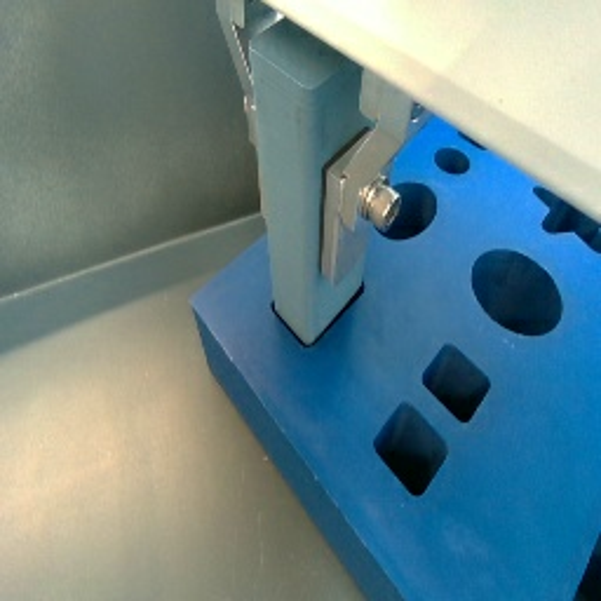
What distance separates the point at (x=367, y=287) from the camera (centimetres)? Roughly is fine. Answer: Around 19 cm
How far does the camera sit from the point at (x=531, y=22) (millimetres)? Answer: Around 62 mm
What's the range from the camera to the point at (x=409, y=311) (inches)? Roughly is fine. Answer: Around 7 in
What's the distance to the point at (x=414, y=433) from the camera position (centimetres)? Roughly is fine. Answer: Around 16 cm
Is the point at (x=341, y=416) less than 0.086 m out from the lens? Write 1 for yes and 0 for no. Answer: 0
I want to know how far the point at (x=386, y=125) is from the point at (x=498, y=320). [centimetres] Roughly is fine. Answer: Around 17 cm
